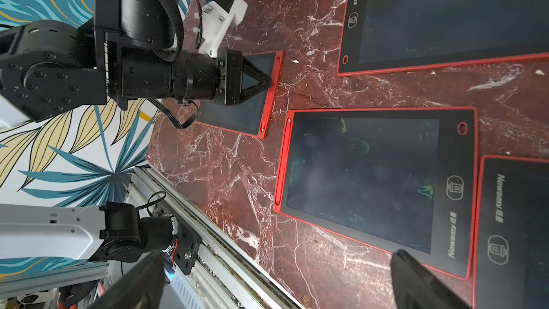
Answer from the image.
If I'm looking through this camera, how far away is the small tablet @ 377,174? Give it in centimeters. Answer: Its depth is about 26 centimeters.
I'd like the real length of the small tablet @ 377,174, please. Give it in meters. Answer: Around 0.22 meters long.
